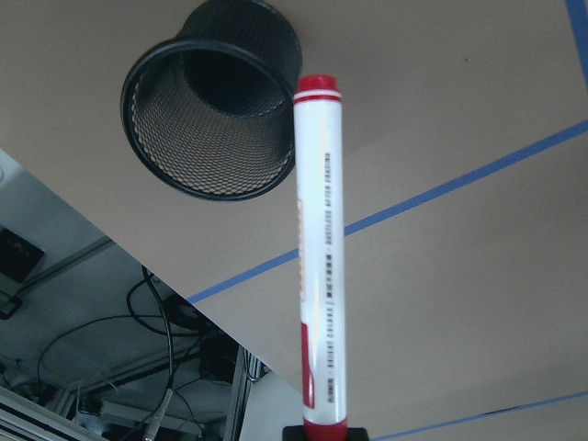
Question: Which object has the greater depth, point (109, 108) or the red pen seen at (321, 248)?
Answer: point (109, 108)

Question: Between the red pen seen at (321, 248) and point (440, 150), how far is it? Use cm. No need to be exact.
Answer: 24

Question: Is point (117, 356) nearer the camera than point (440, 150), or is it the reverse?
Answer: point (440, 150)

